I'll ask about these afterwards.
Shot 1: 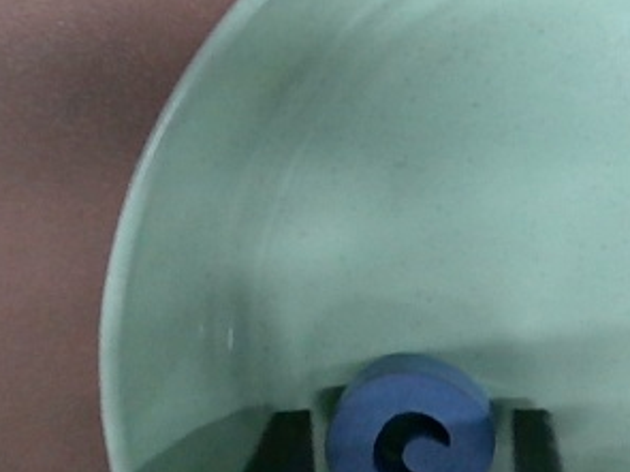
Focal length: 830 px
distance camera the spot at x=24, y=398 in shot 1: About 18.4 cm.
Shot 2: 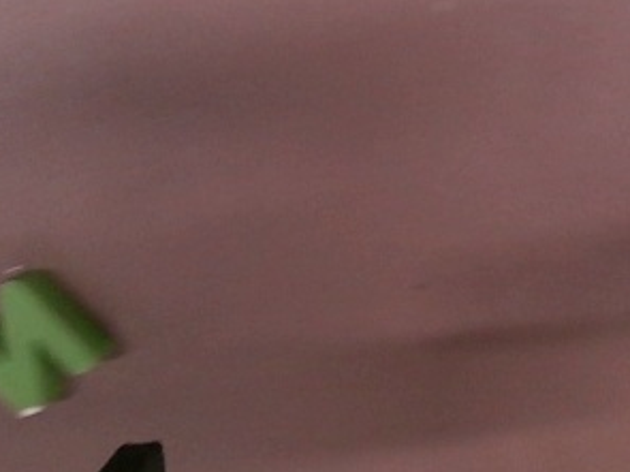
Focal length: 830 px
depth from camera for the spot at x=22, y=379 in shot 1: Roughly 18.3 cm.
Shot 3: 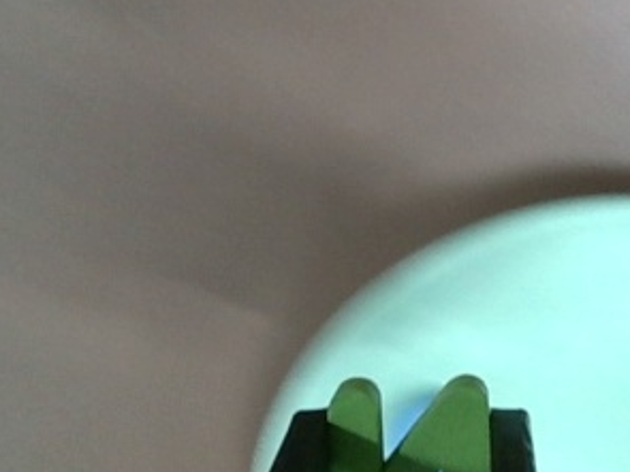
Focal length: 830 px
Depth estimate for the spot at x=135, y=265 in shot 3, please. It's roughly 24.8 cm from the lens.
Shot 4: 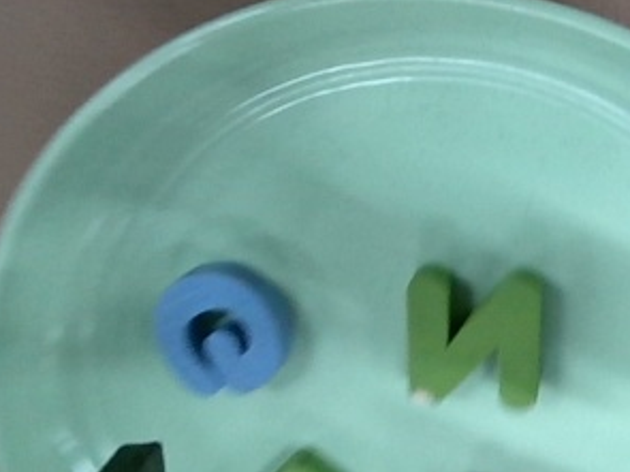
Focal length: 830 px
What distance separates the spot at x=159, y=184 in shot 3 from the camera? The camera is 23.8 cm from the spot at x=159, y=184 in shot 3.
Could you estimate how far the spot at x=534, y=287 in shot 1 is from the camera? I'd say 15.2 cm.
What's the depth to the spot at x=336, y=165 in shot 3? Estimated at 22.6 cm.
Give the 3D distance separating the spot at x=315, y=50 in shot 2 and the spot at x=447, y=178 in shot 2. Roughly 4.6 cm in a straight line.
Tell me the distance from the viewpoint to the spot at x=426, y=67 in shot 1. Roughly 14.3 cm.
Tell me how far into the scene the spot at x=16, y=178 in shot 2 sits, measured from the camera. I'd say 23.2 cm.
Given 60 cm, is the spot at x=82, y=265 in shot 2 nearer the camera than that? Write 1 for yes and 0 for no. 1
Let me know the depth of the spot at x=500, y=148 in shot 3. Approximately 21.5 cm.
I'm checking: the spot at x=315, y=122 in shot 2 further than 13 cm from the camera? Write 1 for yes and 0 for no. 1
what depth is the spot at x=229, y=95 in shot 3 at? I'd say 22.6 cm.
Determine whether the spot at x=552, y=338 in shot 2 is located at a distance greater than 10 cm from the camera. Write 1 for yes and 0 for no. 1
